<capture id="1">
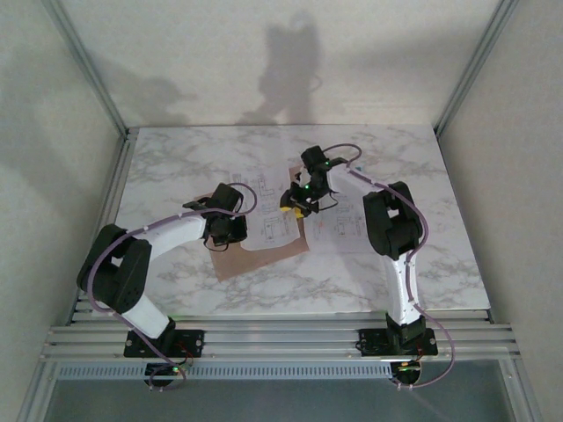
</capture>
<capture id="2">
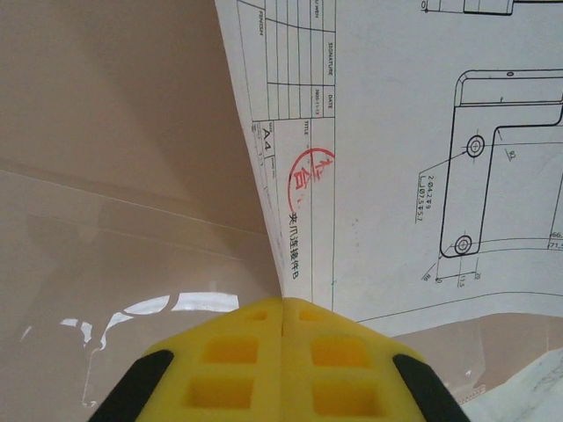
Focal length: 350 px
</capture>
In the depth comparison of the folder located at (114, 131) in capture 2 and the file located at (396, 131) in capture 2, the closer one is the folder.
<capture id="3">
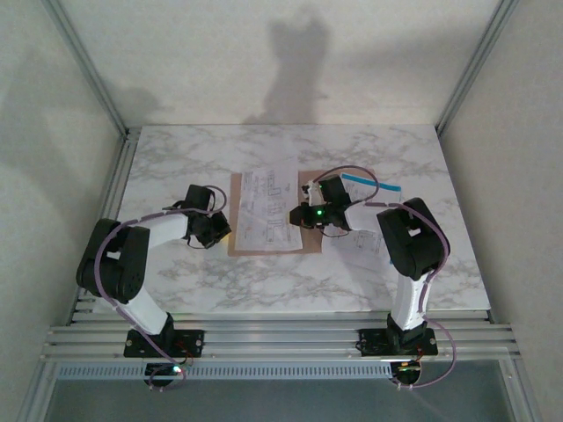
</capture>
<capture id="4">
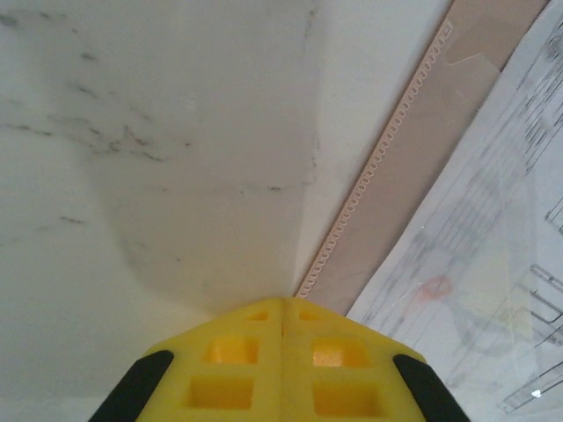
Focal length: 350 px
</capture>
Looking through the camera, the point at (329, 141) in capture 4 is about 8.0 centimeters away.
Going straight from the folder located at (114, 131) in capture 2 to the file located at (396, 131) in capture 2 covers 9.0 centimeters.
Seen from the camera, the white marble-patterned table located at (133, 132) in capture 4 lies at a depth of 5.9 centimeters.
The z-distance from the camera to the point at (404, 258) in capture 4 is 11.1 centimeters.
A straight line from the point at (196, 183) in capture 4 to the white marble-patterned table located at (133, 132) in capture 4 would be 1.5 centimeters long.
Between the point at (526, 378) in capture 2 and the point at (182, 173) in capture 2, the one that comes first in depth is the point at (182, 173) in capture 2.
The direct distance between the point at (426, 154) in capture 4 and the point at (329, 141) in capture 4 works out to 3.5 centimeters.
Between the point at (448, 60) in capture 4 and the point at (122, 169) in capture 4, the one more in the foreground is the point at (122, 169) in capture 4.
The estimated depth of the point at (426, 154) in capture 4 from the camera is 9.7 centimeters.
